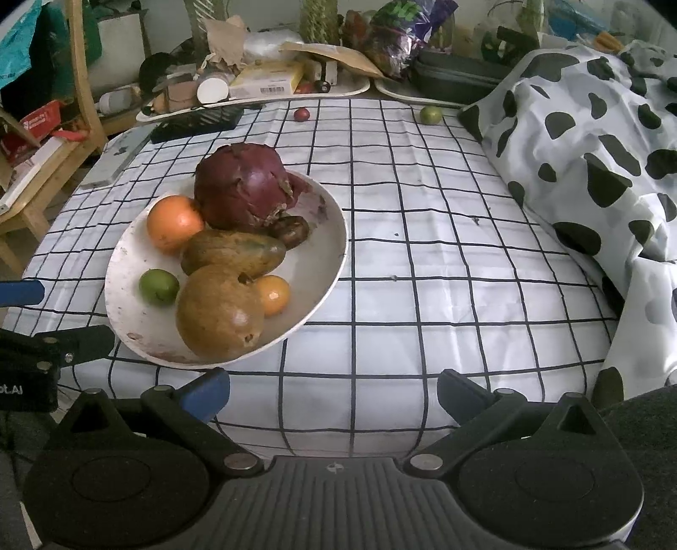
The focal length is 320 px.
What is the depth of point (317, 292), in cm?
21.2
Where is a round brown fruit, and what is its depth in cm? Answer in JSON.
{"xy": [218, 311], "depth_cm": 15.3}
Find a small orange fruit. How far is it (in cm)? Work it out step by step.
Position in the image: (274, 294)
Opposite edges: (269, 275), (280, 312)
Span in pixels = sqrt((280 - 269)^2 + (312 - 275)^2) = 39 px
Physical span ≈ 2.7 cm
Distance = focal length * physical span / span in pixels = 320 * 2.7 / 39 = 22.2 cm
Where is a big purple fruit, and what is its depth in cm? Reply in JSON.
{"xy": [246, 186], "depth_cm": 21.3}
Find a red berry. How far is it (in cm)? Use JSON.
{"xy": [301, 114], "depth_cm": 38.8}
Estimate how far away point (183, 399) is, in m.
0.088
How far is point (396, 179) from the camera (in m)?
0.314
